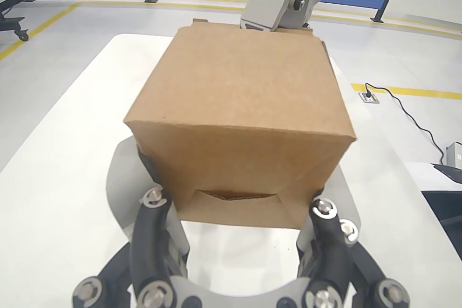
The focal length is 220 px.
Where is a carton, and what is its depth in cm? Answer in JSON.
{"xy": [239, 87], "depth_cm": 8.9}
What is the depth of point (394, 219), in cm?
29.2
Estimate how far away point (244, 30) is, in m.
0.123
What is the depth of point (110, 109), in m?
0.376
